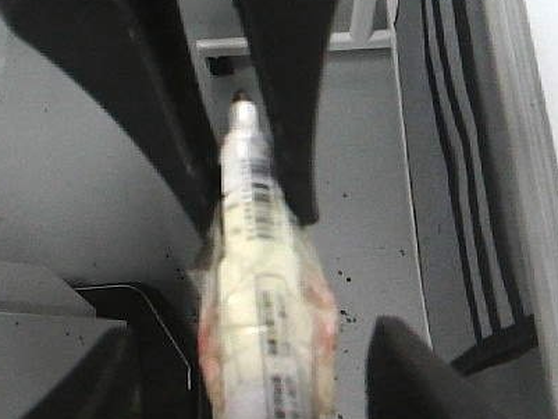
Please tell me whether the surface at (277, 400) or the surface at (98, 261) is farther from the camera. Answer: The surface at (98, 261).
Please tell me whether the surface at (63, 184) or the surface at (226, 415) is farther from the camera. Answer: The surface at (63, 184).
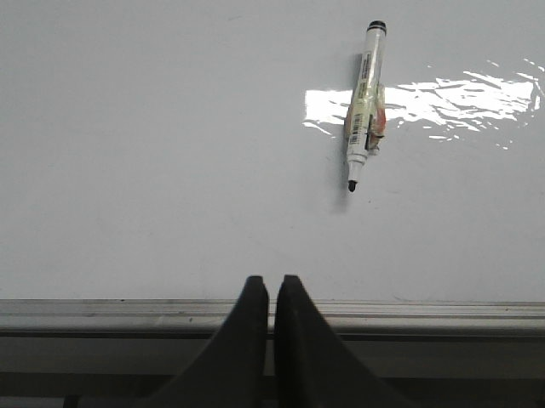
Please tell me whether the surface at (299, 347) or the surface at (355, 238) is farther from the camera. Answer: The surface at (355, 238).
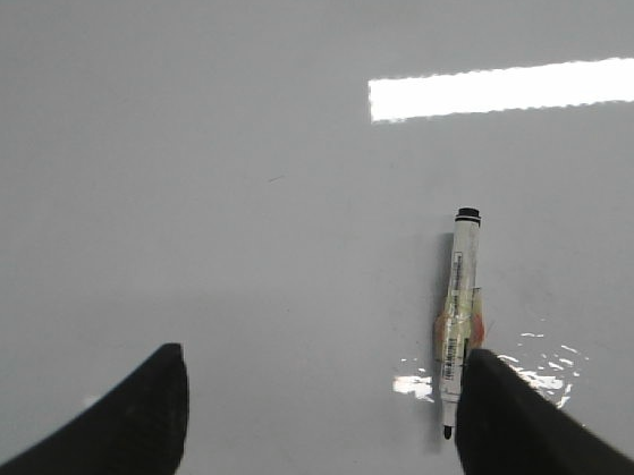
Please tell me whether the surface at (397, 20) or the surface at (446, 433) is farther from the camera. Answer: The surface at (397, 20).
